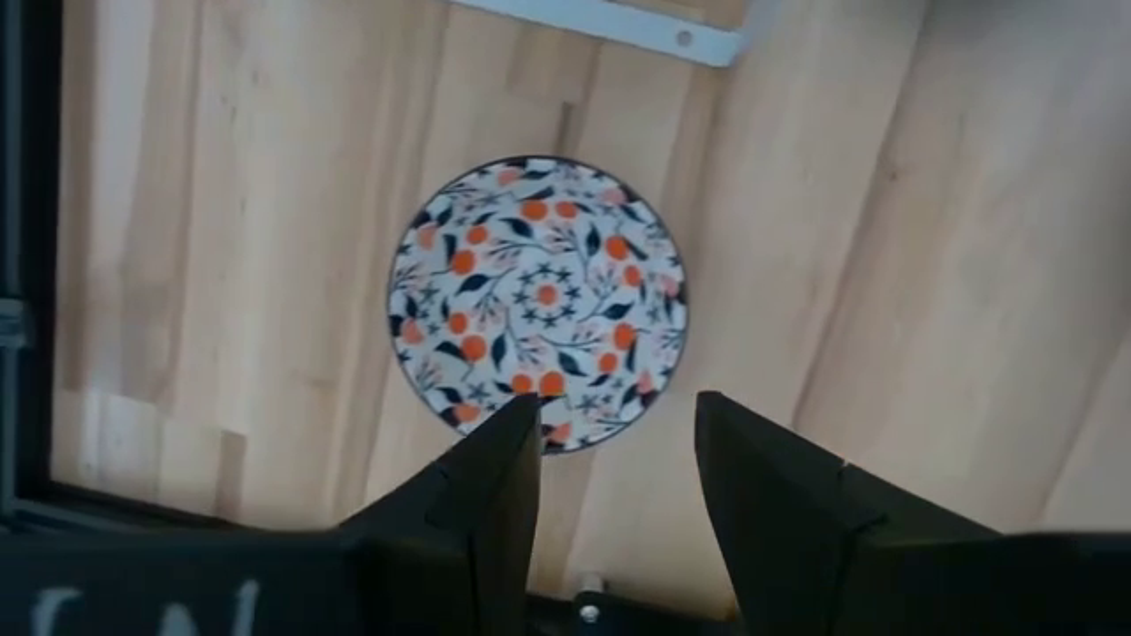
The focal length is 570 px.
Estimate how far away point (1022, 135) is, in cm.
25.7
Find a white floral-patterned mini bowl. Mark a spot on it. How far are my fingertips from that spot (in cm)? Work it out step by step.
Where the fingertips would meet: pixel (623, 423), depth: about 11.0 cm
White floral-patterned mini bowl: pixel (539, 285), depth: about 27.2 cm
Forward = object depth - fingertip depth = 27.2 - 11.0 = 16.2 cm
Right of the fingertips: about -2.4 cm
Down from the fingertips: about -3.7 cm
Distance = sqrt(forward^2 + right^2 + down^2) = sqrt(16.2^2 + (-2.4)^2 + (-3.7)^2) = 16.8 cm
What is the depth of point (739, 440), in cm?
8.4
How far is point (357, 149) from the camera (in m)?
0.272
